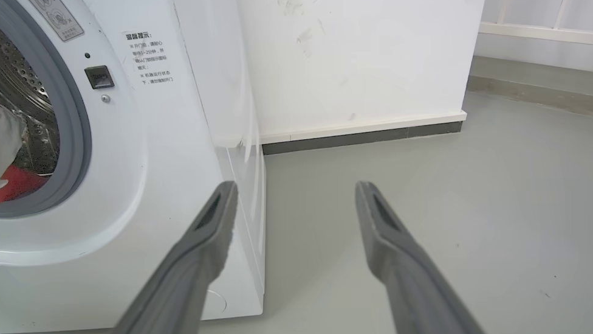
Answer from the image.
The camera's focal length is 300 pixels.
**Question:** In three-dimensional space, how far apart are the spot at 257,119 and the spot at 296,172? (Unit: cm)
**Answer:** Going straight from the spot at 257,119 to the spot at 296,172 covers 21.8 cm.

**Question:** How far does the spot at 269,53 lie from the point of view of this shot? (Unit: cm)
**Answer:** The distance from the camera to the spot at 269,53 is 87.5 cm.

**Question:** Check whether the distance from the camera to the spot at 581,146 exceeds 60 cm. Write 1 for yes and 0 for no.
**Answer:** 1

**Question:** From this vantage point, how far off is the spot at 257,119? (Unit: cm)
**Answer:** The distance between the lens and the spot at 257,119 is 98.7 cm.

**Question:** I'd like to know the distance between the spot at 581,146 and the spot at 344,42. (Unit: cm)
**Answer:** Taking depth into account, the spot at 581,146 and the spot at 344,42 are 82.3 cm apart.

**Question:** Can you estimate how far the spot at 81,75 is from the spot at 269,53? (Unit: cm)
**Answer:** The direct distance between the spot at 269,53 and the spot at 81,75 works out to 63.9 cm.

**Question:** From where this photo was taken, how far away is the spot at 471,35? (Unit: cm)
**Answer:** The picture puts the spot at 471,35 at a depth of 87.3 cm.

